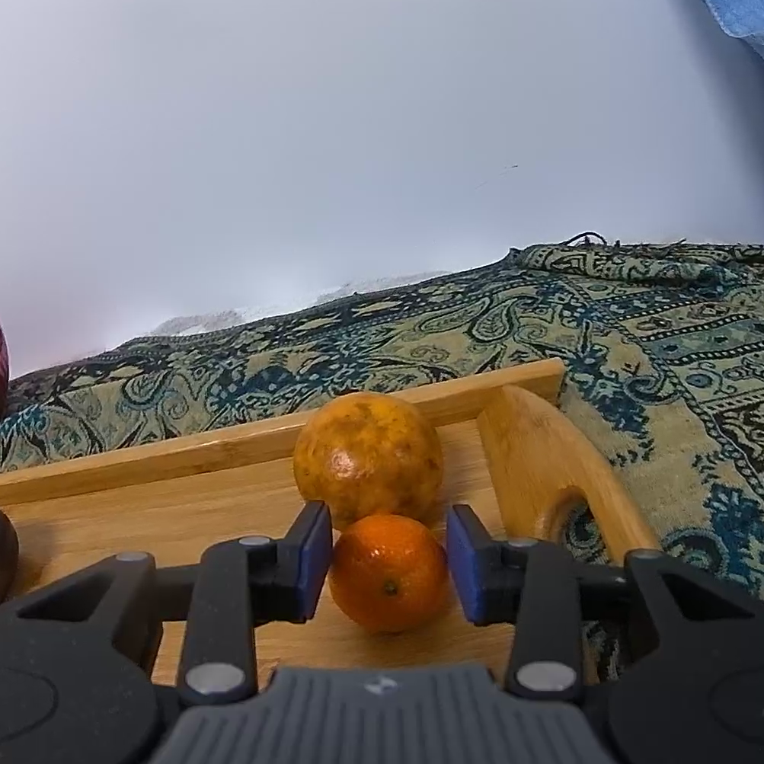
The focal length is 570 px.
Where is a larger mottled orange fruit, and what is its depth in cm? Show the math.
Location: (366, 455)
Edges: (293, 467), (441, 450)
Apparent size = sqrt((441 - 293)**2 + (467 - 450)**2) = 149 px
Physical size ~ 5.1 cm
Depth = focal length * physical size / apparent size = 570 * 5.1 / 149 = 19.5 cm
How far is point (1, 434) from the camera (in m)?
0.335
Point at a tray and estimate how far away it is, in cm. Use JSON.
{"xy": [167, 499], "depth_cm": 25.0}
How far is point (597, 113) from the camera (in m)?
0.448
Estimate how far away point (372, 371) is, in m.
0.329
